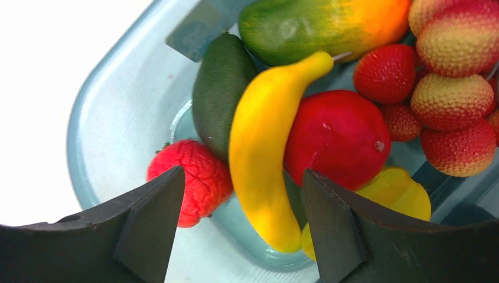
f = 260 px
Operator: Suppose the picture is drawn on a screen starting at its bottom row. Which shows up first, the red fruit near (x=208, y=188) or the yellow banana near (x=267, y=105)?
Robot: The red fruit
Operator: Scanning this photo from top to bottom, which do you reach first, the yellow banana or the red fruit near (x=208, y=188)?
Robot: The yellow banana
